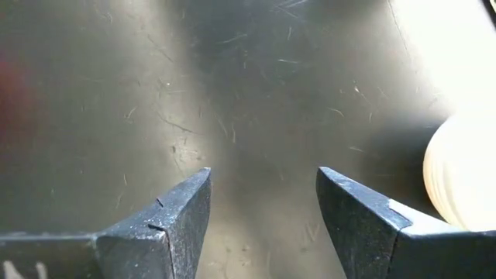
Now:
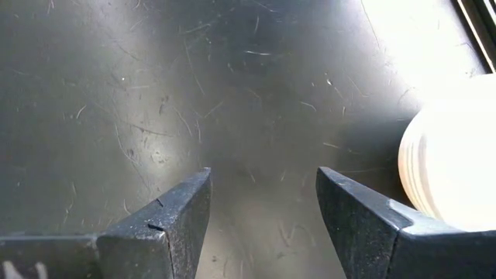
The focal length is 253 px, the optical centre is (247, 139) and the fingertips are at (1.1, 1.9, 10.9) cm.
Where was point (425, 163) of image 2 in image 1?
[449, 170]
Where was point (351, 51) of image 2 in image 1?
[380, 60]
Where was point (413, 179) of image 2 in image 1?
[436, 185]
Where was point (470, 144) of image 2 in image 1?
out of view
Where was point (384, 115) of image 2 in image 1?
[412, 121]
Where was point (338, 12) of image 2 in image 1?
[368, 22]
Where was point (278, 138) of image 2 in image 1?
[305, 141]
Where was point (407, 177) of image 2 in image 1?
[431, 182]
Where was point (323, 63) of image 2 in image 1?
[351, 71]
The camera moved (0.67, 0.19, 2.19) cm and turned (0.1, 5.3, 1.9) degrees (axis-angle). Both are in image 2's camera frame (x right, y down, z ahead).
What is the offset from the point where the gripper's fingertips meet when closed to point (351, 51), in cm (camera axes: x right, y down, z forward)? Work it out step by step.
Same point in image 1: (380, 60)
Lens distortion: small
Corrected for the turn = (380, 60) rotated by (-0.1, -5.3, -1.9) degrees = (349, 60)
Shift in y = 60 - 51 = 9 px, too small to triangulate
Depth by eye ≈ 26.7 cm
Right of the camera ≈ 11.1 cm
Down from the camera ≈ -9.4 cm
From the fingertips = (right, down, depth) - fingertips = (11.1, -9.4, 26.7) - (1.1, 1.9, 10.9) = (10.0, -11.3, 15.8) cm
Would the fingertips close on that exact spot? no
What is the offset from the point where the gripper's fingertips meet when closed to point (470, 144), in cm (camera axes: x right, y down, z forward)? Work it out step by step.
Same point in image 1: out of view, so can't triangulate
Depth by eye ≈ 18.7 cm
Right of the camera ≈ 16.8 cm
Down from the camera ≈ 0.4 cm
From the fingertips = (right, down, depth) - fingertips = (16.8, 0.4, 18.7) - (1.1, 1.9, 10.9) = (15.7, -1.5, 7.8) cm
Would the fingertips close on that exact spot? no
